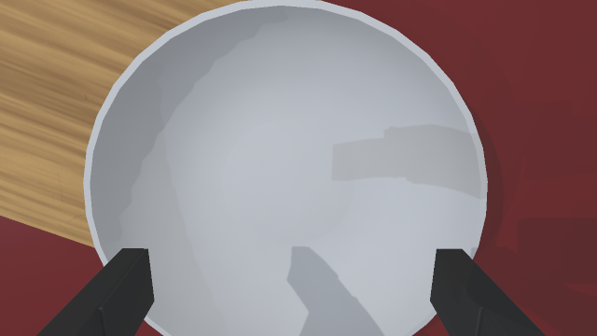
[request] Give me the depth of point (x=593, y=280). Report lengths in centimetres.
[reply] Its depth is about 23.4cm.
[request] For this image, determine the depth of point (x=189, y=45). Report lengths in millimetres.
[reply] 162mm, roughly.
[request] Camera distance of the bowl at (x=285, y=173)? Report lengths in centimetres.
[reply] Close to 21.1cm.
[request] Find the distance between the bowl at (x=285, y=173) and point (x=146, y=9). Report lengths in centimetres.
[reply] Somewhere around 11.3cm.
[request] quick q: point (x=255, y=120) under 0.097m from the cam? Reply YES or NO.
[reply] NO.
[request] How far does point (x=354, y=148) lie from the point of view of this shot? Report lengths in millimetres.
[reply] 206mm or so.
